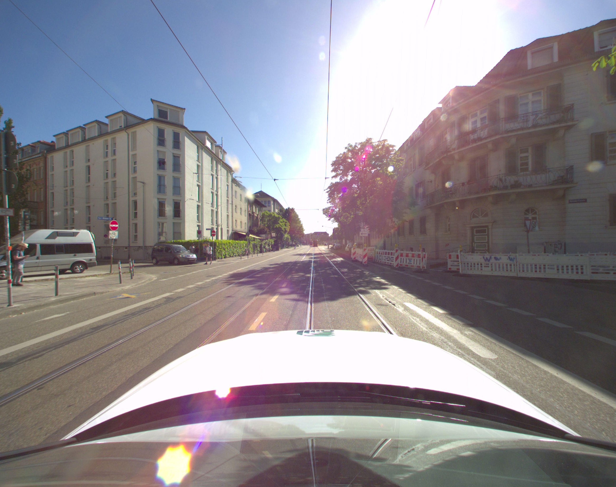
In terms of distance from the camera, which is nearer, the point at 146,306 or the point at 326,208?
the point at 146,306

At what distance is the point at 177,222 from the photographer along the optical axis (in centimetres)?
2728

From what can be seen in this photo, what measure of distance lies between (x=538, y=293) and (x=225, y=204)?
41055mm

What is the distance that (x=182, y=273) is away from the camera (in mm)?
13091

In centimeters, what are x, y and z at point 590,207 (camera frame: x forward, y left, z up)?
(1255, -1517, 184)

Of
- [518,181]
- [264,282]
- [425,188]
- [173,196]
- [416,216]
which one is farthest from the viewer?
[173,196]

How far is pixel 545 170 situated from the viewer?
527 inches

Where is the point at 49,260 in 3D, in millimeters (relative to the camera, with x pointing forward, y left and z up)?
(13432, 15299, -1066)

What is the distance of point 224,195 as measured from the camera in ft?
131

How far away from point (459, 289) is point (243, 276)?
8.76 meters

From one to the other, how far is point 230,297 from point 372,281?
5.33 metres

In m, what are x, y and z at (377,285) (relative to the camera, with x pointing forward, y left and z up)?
(8.28, -2.32, -1.53)

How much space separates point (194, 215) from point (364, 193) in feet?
70.8

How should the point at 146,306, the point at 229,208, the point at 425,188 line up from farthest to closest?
1. the point at 229,208
2. the point at 425,188
3. the point at 146,306

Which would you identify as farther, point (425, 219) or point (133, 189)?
point (133, 189)

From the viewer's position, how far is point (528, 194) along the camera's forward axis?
13.9 meters

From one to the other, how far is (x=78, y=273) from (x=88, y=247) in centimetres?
174

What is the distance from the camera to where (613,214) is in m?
12.2

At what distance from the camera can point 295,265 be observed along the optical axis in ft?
51.8

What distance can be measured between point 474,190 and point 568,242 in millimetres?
5605

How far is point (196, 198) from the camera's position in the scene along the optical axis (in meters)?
30.8

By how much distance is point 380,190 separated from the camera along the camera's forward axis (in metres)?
19.5
